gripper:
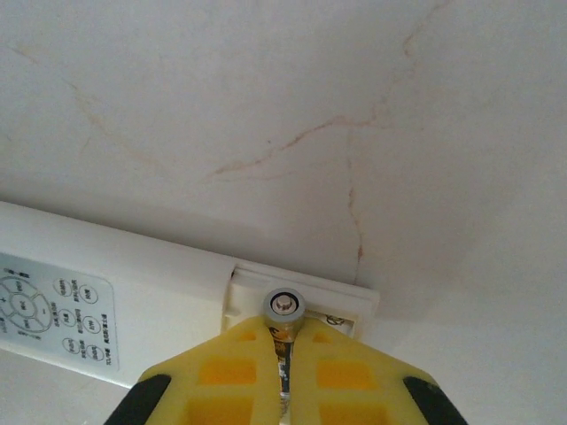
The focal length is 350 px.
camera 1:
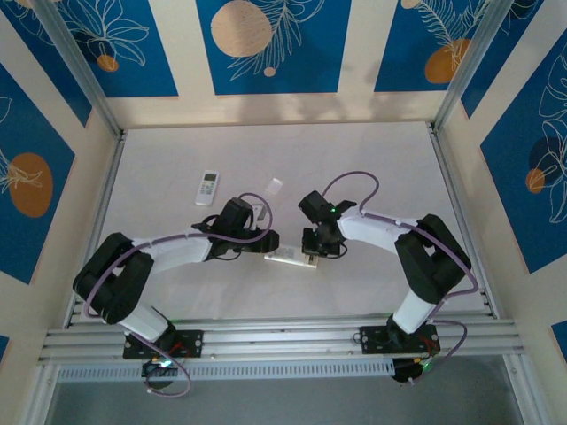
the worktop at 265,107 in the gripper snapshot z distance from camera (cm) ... 8.3
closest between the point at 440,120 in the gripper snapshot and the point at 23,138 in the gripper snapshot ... point at 440,120 in the gripper snapshot
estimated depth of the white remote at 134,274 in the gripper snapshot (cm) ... 9.2
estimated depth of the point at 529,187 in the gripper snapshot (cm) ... 7.7
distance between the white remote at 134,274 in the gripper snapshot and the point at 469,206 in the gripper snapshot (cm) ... 8.6
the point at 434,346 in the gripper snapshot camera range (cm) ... 9.8
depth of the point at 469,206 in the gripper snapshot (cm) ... 8.1
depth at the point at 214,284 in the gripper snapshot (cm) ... 9.0
